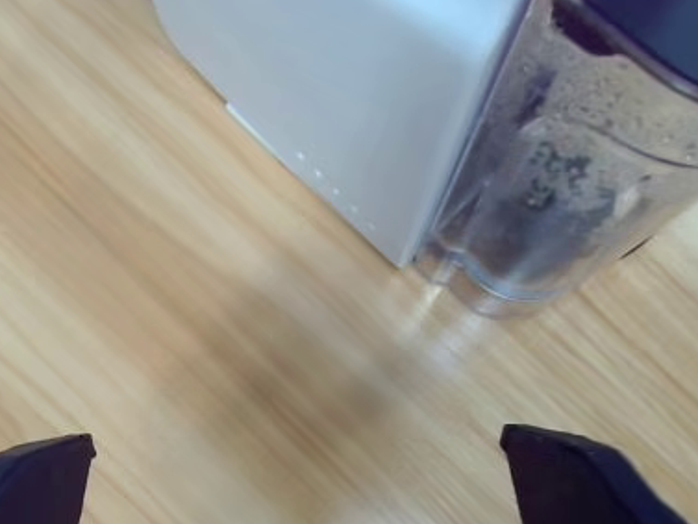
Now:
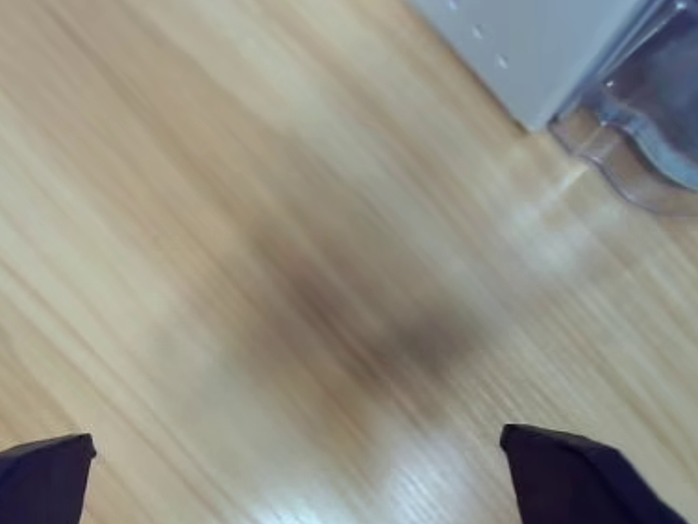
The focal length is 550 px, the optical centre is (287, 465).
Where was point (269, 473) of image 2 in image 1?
[231, 521]
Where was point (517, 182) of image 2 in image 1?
[396, 300]
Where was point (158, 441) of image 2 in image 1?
[141, 502]
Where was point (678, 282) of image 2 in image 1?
[517, 362]
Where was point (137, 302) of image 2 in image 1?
[124, 396]
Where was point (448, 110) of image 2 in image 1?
[344, 255]
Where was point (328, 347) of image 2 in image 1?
[271, 421]
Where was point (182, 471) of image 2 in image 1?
out of view
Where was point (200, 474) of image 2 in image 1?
out of view
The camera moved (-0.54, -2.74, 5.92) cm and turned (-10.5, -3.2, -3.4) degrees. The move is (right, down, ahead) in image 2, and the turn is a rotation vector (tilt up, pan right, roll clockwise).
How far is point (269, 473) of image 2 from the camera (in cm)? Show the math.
In image 1: (231, 521)
Lens distortion: small
Corrected for the turn = (231, 521) rotated by (10.5, 3.2, 3.4) degrees = (262, 417)
Parallax in y = 417 - 473 = -56 px
Pixels from centre = 417 - 465 = -48 px
Depth = (focal length × move down - pixels from centre × move ahead) / parallax = (550 × (-2.74) - (-48) × 5.92) / (-56) = (-1507 - (-284.16)) / (-56) = -1222.84 / (-56) = 21.8 cm
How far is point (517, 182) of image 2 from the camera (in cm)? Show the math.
In image 1: (396, 300)
Lens distortion: small
Corrected for the turn = (396, 300) rotated by (10.5, 3.2, 3.4) degrees = (452, 188)
Parallax in x = 452 - 517 = -65 px
Pixels from centre = 452 - 287 = 165 px
Depth = (focal length × move right - pixels from centre × move ahead) / parallax = (550 × (-0.54) - 165 × 5.92) / (-65) = (-297 - 976.8) / (-65) = -1273.8 / (-65) = 19.6 cm
